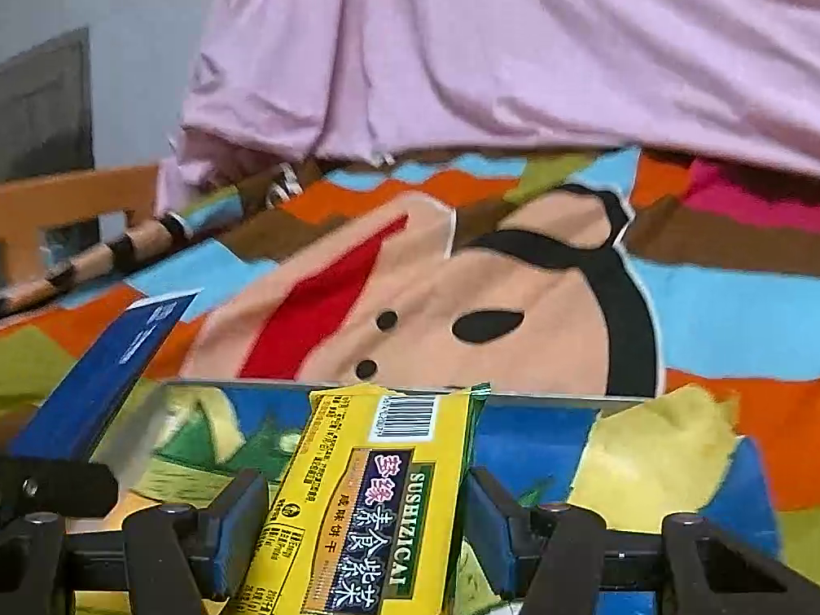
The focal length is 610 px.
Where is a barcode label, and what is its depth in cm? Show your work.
Location: (405, 419)
Opposite edges: (374, 419), (435, 419)
Apparent span = 435 - 374 = 61 px
Actual span ≈ 1.5 cm
Distance from the camera = focal length × actual span / apparent span = 610 × 1.5 / 61 = 15.0 cm
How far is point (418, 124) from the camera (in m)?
0.64
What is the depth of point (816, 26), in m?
0.35
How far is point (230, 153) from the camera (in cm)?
71.0
